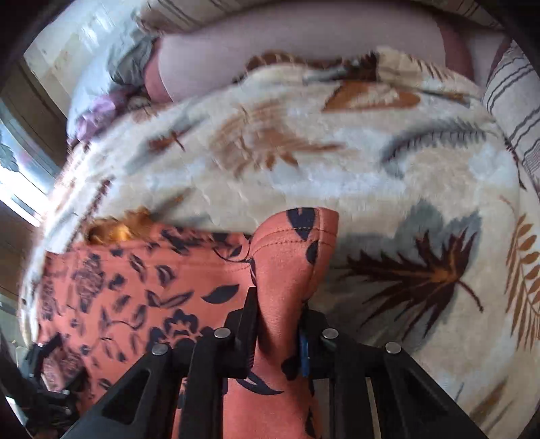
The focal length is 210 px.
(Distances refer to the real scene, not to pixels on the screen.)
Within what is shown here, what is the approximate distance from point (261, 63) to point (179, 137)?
20.5 cm

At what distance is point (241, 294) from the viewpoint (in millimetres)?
131

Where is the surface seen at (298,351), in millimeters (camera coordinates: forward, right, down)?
(85, 11, 52)

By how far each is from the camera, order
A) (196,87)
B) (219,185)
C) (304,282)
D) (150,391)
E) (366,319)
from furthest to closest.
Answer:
(196,87) > (219,185) > (366,319) > (304,282) > (150,391)

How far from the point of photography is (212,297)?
0.133 meters

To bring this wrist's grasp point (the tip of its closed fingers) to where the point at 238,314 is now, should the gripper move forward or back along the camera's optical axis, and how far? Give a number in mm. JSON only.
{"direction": "back", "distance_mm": 36}

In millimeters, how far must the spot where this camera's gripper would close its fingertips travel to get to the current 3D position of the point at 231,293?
29

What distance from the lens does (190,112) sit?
322 millimetres

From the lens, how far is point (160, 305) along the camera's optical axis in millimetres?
136

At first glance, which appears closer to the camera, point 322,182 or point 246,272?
point 246,272

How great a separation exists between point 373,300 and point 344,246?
44 millimetres

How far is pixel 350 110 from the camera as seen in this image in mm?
214

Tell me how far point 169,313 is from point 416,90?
431mm

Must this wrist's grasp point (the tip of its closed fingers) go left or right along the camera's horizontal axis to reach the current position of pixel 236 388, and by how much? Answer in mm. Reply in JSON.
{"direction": "left", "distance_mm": 21}

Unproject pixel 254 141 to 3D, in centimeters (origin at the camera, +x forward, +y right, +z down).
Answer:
(22.0, -2.2, -11.0)

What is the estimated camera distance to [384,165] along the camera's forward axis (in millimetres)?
163

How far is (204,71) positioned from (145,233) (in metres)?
0.380

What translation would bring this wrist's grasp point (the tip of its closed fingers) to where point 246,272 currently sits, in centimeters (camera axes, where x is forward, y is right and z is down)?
(0.7, -1.9, -1.4)

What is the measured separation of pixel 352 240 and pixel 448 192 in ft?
0.345

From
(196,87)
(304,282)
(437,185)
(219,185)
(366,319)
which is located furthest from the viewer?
(196,87)

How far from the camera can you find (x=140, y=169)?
10.61 inches

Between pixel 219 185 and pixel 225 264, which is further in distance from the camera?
pixel 219 185

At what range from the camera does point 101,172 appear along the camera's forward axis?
33.3 cm

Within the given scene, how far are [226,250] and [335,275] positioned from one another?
0.261 ft

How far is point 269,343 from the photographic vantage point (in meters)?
0.087

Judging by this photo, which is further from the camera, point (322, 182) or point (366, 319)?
point (322, 182)

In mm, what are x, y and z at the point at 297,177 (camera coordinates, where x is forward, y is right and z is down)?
(180, 21, -54)
